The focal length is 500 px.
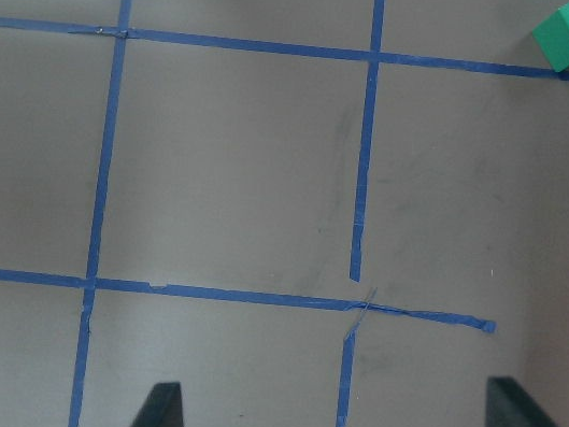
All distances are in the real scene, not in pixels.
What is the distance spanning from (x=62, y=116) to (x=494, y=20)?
420 mm

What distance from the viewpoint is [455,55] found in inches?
18.66

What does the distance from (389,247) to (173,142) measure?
22.5cm

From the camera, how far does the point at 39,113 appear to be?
47.0cm

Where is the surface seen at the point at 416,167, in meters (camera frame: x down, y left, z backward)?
(-0.044, -0.125, -0.470)

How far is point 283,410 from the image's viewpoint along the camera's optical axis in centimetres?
46.1

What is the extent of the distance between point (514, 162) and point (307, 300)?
0.775ft

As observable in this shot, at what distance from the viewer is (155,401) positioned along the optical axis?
0.13 m

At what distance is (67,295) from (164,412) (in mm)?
377

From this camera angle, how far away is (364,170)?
47.0 cm

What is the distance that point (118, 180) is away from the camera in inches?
18.43

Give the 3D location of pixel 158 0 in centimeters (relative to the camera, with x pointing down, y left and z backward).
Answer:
(-20.2, 11.9, -47.5)

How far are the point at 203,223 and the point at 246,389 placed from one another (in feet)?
0.52

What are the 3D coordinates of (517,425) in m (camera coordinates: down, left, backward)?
(0.053, -0.058, -0.123)

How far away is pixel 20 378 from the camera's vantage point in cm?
46.0

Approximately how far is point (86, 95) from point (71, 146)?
51 millimetres

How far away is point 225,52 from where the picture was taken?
47.3 centimetres

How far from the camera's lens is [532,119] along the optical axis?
47.2 centimetres
